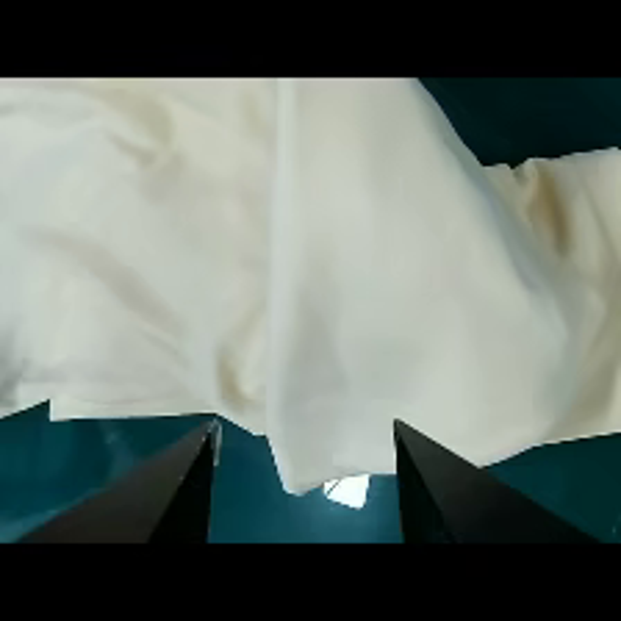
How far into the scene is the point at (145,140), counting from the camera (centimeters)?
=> about 37.5 cm
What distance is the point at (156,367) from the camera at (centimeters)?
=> about 40.2 cm
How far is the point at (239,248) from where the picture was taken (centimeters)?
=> about 37.0 cm
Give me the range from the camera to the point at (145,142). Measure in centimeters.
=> about 37.5 cm
